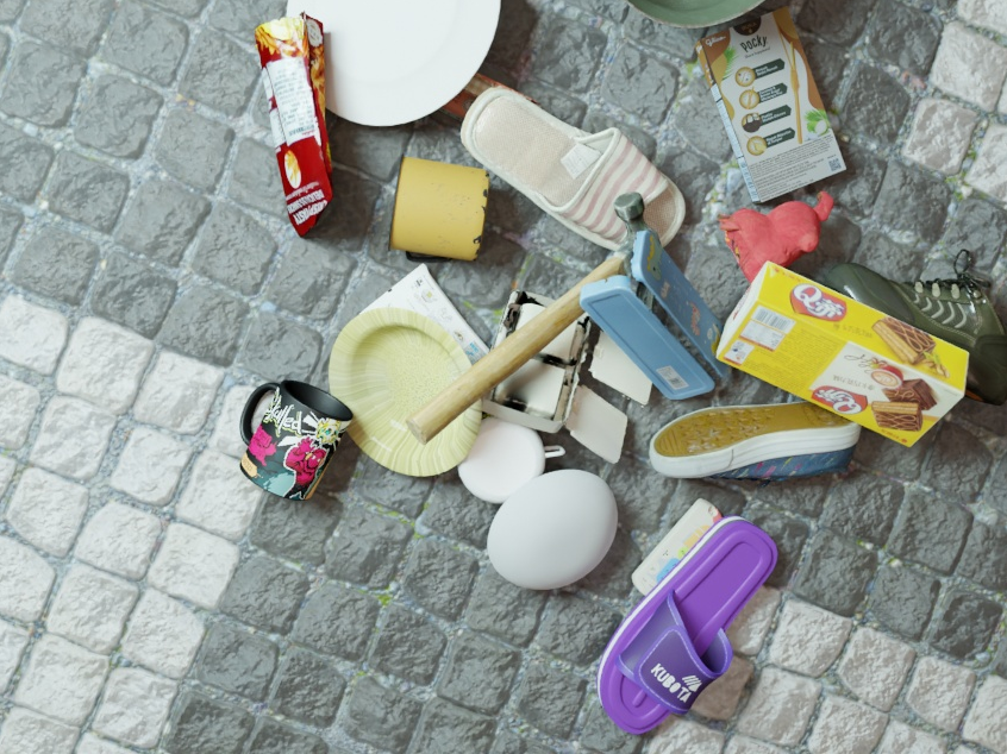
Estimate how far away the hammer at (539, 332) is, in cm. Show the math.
Opposite edges: (644, 207), (422, 441)
True size across the view ≈ 32.4 cm
Size in the image = √((644 − 422)² + (441 − 207)²) = 323 px
Focal length ≈ 1090 px
Distance = focal length × true size ÷ size in the image = 1090 × 32.4 ÷ 323 = 109.3 cm
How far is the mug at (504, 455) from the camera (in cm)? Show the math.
Opposite edges: (483, 419), (556, 457)
True size across the view ≈ 8.8 cm
Size in the image = √((556 − 483)² + (457 − 419)²) = 82 px
Distance = focal length × true size ÷ size in the image = 1090 × 8.8 ÷ 82 = 117.0 cm
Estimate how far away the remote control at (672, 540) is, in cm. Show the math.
Opposite edges: (713, 504), (635, 588)
True size across the view ≈ 12.7 cm
Size in the image = √((713 − 635)² + (588 − 504)²) = 115 px
Distance = focal length × true size ÷ size in the image = 1090 × 12.7 ÷ 115 = 120.4 cm
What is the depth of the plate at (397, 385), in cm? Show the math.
Opposite edges: (404, 309), (404, 475)
True size across the view ≈ 17.4 cm
Size in the image = 475 − 309 = 166 px
Distance = focal length × true size ÷ size in the image = 1090 × 17.4 ÷ 166 = 114.3 cm
